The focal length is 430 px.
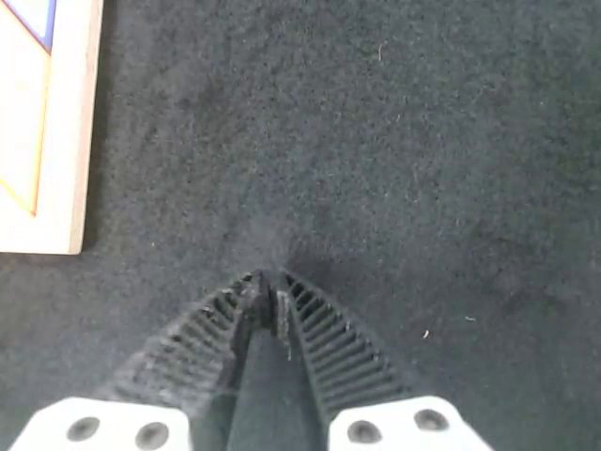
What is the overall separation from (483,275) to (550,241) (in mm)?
25

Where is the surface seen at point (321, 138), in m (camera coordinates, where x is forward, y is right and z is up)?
(0.140, 0.009, 0.027)

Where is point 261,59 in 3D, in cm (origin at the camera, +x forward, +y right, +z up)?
(14.2, -1.1, 5.3)

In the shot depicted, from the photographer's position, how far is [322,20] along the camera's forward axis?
14.3cm

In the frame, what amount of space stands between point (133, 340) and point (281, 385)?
48mm

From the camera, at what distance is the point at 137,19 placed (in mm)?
142

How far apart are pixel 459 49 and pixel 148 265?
0.124 m

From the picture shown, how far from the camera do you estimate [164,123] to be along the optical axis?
0.139 metres

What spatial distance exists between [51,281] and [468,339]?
13.3 centimetres

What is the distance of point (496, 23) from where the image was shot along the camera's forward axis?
0.144 m

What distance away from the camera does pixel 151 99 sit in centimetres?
14.0

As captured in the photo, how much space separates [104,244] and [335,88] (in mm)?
90

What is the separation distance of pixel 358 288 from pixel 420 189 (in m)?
0.038

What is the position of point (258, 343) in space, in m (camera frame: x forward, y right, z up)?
(0.134, -0.011, -0.039)

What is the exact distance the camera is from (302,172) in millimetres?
139

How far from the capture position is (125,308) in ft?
0.439

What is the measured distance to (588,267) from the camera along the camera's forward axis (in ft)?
0.457

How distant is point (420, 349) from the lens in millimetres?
136
